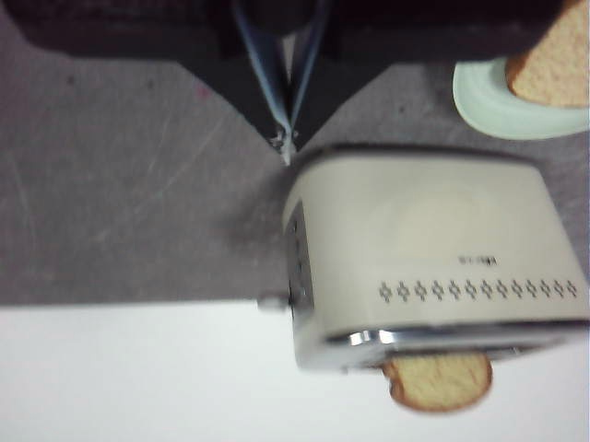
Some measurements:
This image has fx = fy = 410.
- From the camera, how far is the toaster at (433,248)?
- Approx. 32.4 cm
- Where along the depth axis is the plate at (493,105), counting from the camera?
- Approx. 32.8 cm
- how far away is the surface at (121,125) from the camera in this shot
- Approx. 33.2 cm
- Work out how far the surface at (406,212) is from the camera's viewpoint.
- Approx. 33.7 cm
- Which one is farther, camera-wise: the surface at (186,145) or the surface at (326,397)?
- The surface at (326,397)
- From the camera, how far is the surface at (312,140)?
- Approx. 36.8 cm
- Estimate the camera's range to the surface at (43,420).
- Approx. 64.3 cm
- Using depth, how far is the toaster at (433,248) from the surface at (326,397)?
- Approx. 49.5 cm
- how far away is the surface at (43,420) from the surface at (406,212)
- Approx. 64.6 cm
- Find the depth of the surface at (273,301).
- Approx. 38.3 cm
